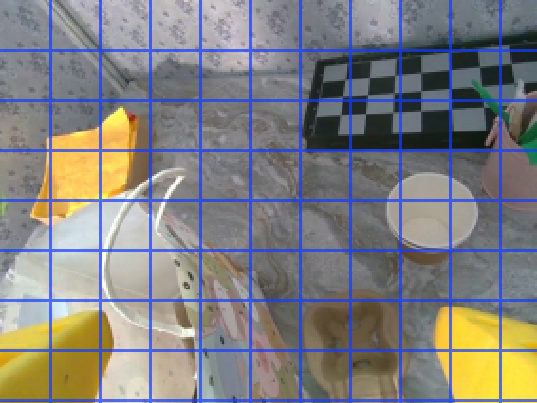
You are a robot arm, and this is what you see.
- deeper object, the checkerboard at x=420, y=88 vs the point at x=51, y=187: The point at x=51, y=187
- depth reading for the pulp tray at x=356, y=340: 0.396 m
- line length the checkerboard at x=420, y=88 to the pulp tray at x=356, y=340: 0.381 m
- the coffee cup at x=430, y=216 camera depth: 0.420 m
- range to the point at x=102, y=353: 0.091 m
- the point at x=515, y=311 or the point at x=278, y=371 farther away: The point at x=515, y=311
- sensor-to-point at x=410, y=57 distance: 0.538 m
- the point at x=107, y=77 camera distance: 0.864 m
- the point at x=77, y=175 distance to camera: 0.654 m
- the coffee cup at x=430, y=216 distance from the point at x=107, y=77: 0.852 m
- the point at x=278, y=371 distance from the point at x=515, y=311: 0.277 m
